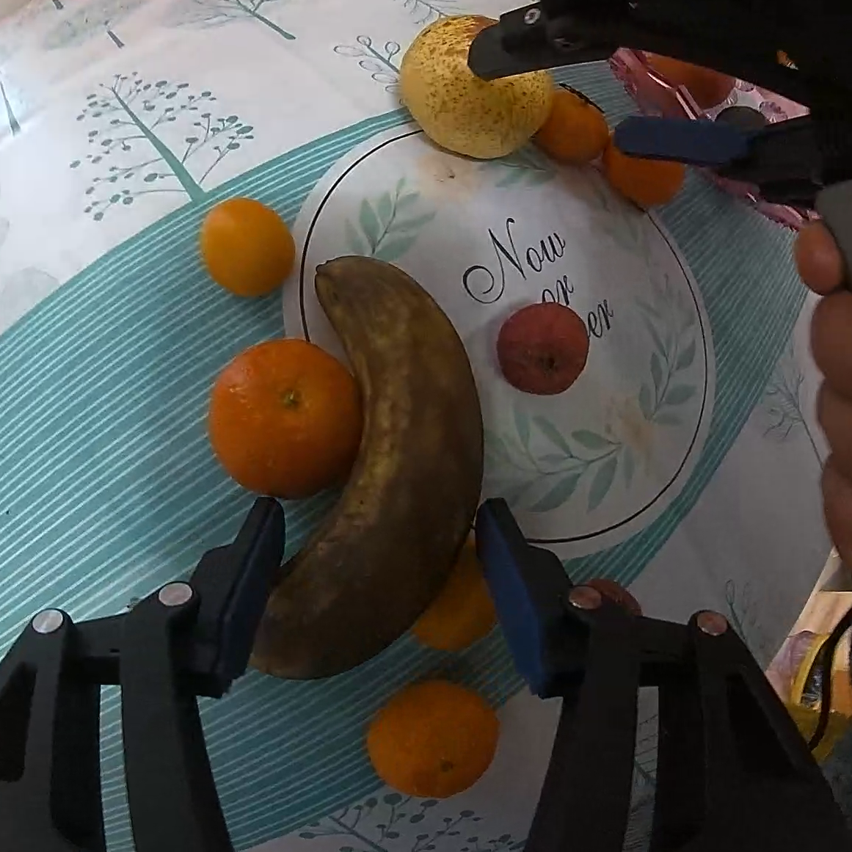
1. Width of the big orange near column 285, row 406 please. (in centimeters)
Somewhere near 4.2 cm.
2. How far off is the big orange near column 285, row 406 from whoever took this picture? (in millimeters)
The depth is 115 mm.
